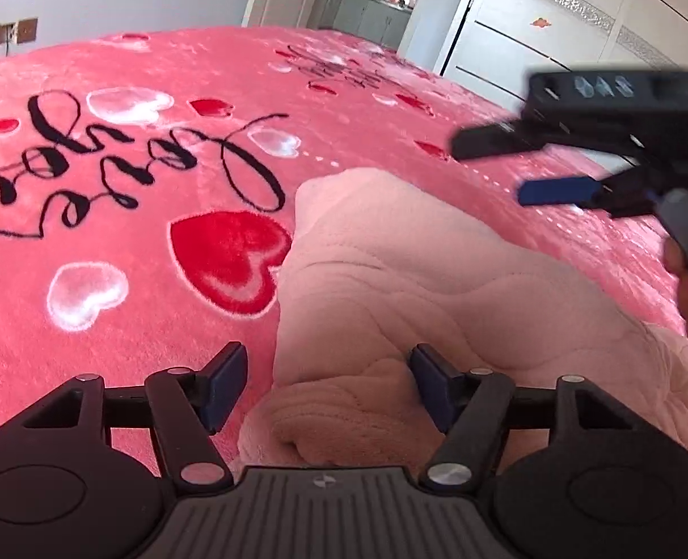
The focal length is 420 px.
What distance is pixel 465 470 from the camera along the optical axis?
64mm

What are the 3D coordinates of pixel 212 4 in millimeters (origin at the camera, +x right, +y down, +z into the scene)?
(-626, -1309, 1645)

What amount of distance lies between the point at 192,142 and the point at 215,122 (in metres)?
0.046

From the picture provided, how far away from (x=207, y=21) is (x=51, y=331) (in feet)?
6.795

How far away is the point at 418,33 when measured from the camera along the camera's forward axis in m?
2.192

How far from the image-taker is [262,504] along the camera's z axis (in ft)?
0.186

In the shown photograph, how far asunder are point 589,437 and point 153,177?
0.268 m

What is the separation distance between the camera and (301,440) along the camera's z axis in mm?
117

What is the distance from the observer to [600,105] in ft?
0.425

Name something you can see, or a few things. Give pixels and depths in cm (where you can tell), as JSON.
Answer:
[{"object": "pale pink fleece garment", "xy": [409, 287]}, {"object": "pink heart-print bed blanket", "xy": [68, 230], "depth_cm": 18.7}]

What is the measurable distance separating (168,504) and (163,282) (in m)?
0.149

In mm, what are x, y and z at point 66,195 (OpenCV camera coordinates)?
(-163, -47, 206)

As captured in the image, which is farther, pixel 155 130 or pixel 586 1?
pixel 586 1

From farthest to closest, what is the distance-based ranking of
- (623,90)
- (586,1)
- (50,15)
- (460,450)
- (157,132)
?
(586,1), (50,15), (157,132), (623,90), (460,450)

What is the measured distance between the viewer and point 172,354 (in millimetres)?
159

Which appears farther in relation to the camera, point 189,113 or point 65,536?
point 189,113

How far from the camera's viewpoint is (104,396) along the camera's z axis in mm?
83

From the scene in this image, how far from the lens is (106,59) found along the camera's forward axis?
37.3 centimetres
